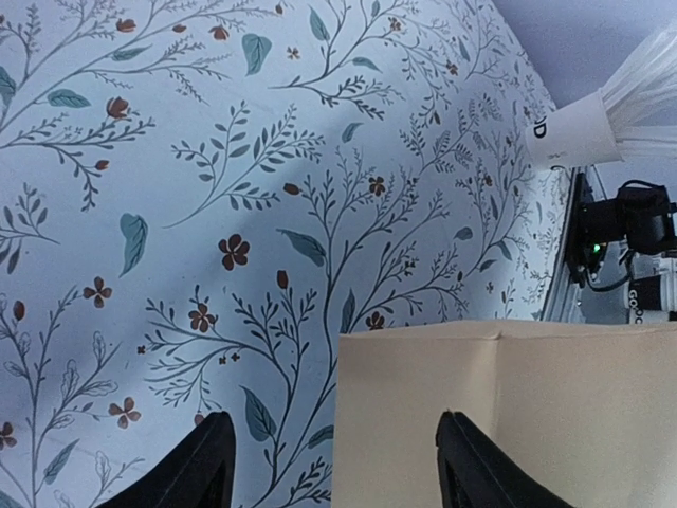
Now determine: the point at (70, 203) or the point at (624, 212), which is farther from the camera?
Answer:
the point at (624, 212)
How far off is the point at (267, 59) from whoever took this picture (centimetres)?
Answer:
20 centimetres
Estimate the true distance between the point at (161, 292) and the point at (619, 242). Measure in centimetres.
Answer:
85 centimetres
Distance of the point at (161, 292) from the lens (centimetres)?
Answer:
15 centimetres
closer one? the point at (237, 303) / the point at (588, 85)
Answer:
the point at (237, 303)
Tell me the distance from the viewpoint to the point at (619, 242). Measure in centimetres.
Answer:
63 centimetres
